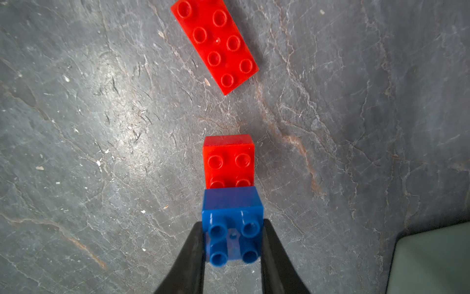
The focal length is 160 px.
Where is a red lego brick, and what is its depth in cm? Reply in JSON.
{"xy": [204, 19], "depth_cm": 10.9}
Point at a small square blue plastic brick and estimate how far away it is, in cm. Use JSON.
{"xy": [232, 206], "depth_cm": 8.4}
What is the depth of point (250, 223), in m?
0.085
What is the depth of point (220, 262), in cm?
8.4
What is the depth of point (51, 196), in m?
0.167
